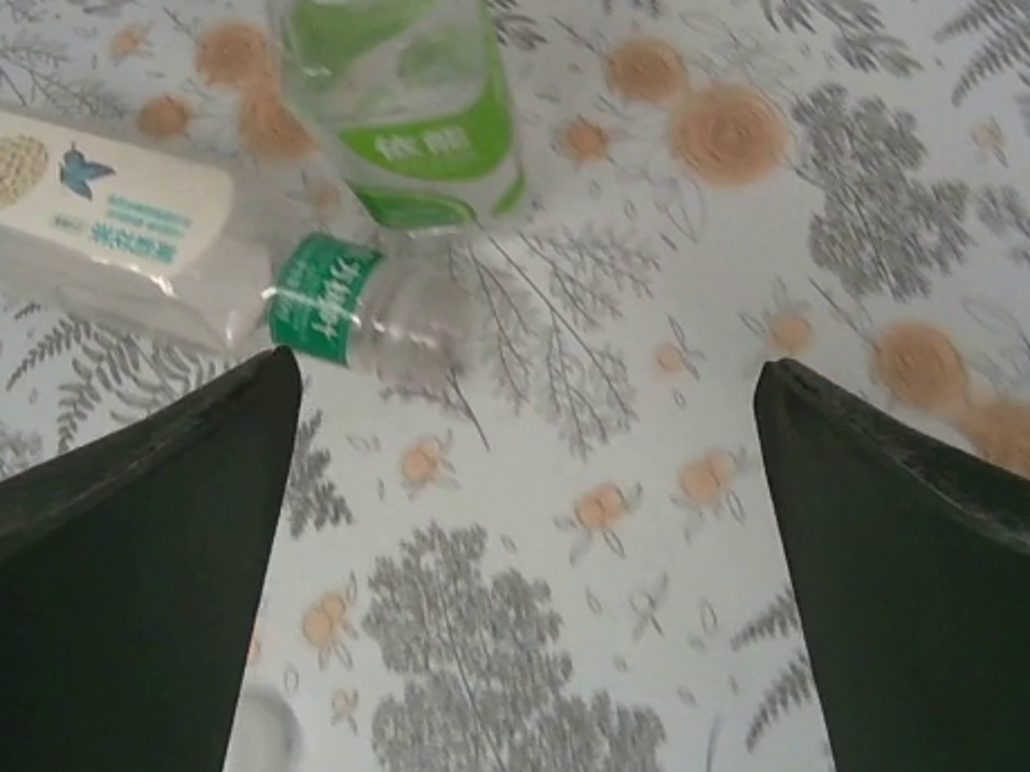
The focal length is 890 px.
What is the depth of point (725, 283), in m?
0.310
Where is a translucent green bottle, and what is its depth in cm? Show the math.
Pixel: (393, 75)
Opposite edges: (281, 47), (483, 4)
Size in the image = √((483 − 281)² + (47 − 4)²) = 207 px
Actual size ≈ 5.3 cm
Distance from the camera = focal length × actual size / size in the image = 890 × 5.3 / 207 = 22.8 cm
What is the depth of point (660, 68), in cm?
34.3
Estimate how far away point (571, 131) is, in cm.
33.8
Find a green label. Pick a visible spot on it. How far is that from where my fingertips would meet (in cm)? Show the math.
Where the fingertips would meet: pixel (525, 377), depth ≈ 14.9 cm
Green label: pixel (324, 277), depth ≈ 28.1 cm
Ahead = object depth − fingertip depth = 28.1 − 14.9 = 13.2 cm
Right of the fingertips ≈ -6.6 cm
Down from the fingertips ≈ -1.5 cm
Straight-line distance = √(ahead² + right² + down²) = √(13.2² + (-6.6)² + (-1.5)²) = 14.8 cm
